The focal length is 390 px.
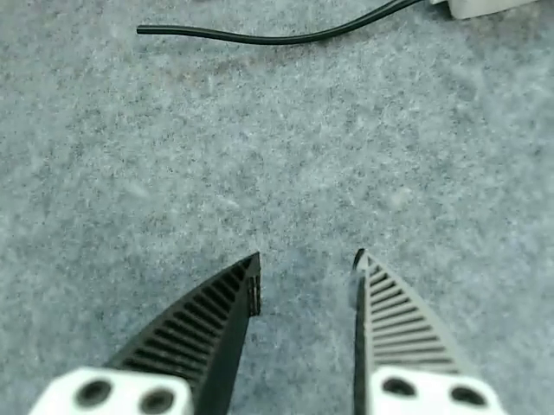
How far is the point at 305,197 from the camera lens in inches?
6.15

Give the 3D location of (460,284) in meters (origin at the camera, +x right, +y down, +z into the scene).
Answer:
(0.064, 0.027, 0.135)

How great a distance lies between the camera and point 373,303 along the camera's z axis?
0.103 metres

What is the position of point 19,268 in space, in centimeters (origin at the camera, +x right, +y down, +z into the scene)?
(-11.7, 2.8, 17.9)

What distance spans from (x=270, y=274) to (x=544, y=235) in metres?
0.097

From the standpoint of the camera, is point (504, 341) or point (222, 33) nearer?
point (504, 341)

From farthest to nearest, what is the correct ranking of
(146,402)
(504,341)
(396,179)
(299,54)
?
1. (299,54)
2. (396,179)
3. (504,341)
4. (146,402)

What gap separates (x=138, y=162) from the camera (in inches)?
7.01

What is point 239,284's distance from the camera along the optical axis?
0.116 m

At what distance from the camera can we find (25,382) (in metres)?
0.164

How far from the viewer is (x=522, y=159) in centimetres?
14.1

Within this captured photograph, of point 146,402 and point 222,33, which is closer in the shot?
point 146,402

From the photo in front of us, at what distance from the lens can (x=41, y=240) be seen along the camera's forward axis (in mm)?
180

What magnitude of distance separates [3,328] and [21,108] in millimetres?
110

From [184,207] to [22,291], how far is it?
84mm

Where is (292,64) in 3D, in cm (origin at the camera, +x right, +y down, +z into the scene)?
(0.7, -6.3, 17.3)

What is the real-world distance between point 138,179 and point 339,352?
112 mm

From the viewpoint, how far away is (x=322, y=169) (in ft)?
0.516

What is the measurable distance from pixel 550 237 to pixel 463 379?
0.273ft

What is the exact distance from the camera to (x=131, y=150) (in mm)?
181

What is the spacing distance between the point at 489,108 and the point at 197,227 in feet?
0.405

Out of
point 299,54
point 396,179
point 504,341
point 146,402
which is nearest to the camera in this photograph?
point 146,402

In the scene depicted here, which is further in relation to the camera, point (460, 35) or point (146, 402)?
point (460, 35)
